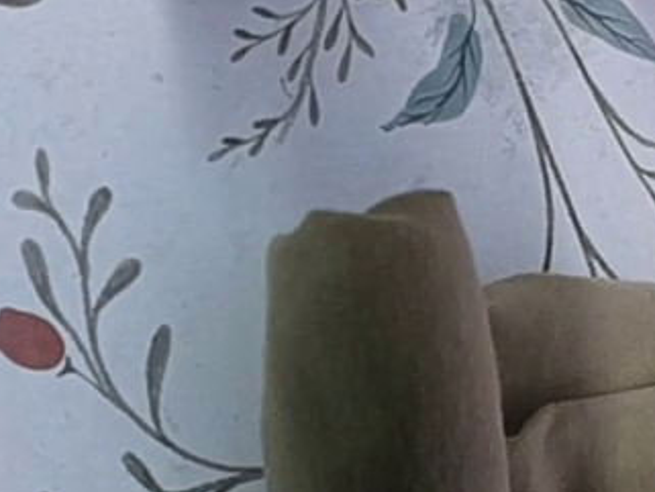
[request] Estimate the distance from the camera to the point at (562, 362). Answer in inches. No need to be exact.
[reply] From the viewpoint of this photo, the point at (562, 362) is 4 inches away.
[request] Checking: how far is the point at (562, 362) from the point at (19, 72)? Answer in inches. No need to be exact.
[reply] The distance separating the point at (562, 362) and the point at (19, 72) is roughly 4 inches.
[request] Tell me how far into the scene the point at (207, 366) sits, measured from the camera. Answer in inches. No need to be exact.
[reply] The depth of the point at (207, 366) is 4 inches.
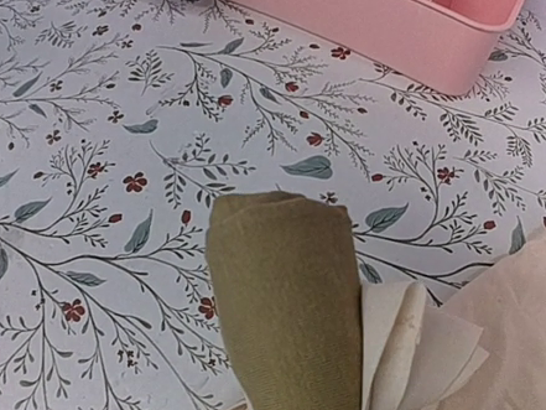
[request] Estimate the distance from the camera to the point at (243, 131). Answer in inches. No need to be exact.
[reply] From the viewpoint of this photo, the point at (243, 131) is 12 inches away.
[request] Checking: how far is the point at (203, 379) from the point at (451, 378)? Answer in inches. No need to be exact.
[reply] The distance separating the point at (203, 379) and the point at (451, 378) is roughly 7 inches.
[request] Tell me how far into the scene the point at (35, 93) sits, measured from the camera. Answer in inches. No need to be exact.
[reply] The depth of the point at (35, 93) is 13 inches.
